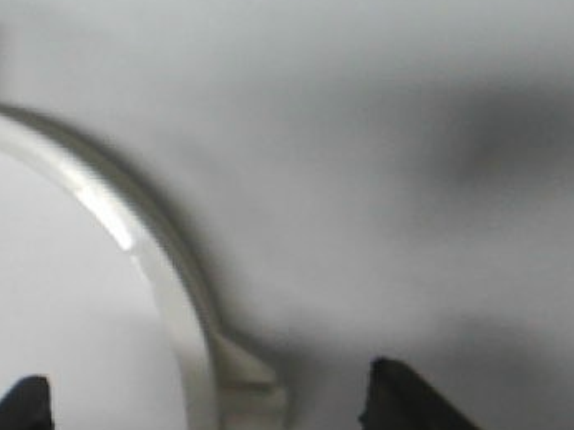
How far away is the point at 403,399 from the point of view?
0.337 ft

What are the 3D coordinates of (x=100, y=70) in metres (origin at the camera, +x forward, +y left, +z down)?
(0.163, 0.038, -0.029)

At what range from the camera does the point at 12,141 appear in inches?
5.66

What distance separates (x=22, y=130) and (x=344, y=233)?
6.4 centimetres

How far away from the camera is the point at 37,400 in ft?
0.33

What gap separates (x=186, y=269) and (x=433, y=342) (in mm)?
49

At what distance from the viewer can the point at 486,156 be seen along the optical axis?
0.515 feet

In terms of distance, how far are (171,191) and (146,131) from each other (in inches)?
0.52

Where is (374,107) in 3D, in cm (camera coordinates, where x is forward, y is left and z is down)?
(15.8, -1.6, -2.1)

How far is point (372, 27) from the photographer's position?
0.513 feet

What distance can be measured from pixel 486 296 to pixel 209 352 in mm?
53

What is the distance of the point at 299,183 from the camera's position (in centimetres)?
16.3

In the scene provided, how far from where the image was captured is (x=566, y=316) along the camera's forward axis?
6.26 inches

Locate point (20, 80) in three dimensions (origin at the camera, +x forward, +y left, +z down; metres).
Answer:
(0.162, 0.054, -0.027)

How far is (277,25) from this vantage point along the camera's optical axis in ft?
0.53

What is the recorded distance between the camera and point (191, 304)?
0.481 ft

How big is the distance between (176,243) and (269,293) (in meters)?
0.02
